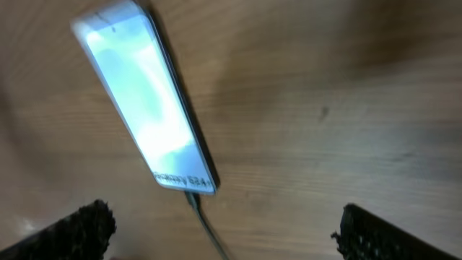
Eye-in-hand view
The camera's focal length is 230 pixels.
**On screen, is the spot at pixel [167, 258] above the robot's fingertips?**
no

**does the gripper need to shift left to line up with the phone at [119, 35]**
yes

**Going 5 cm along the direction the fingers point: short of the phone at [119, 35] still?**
yes

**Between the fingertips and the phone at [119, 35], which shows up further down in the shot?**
the fingertips

